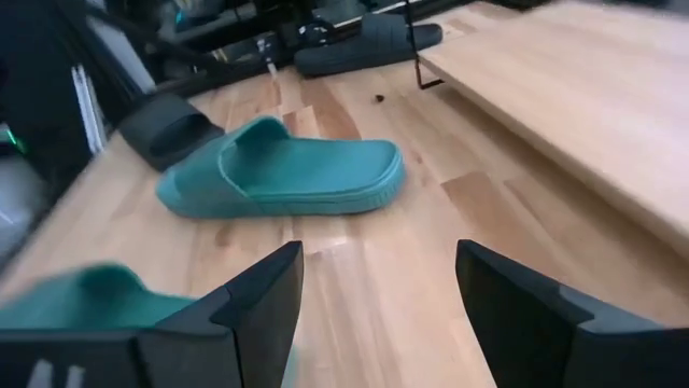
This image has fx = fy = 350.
### Tell me the distance from the camera to the teal slides. Answer in centimeters. Round it.
33

### Which side of the fingers is the teal slides on, and how far over? Answer in centimeters. Round it. Count right as positive.
-7

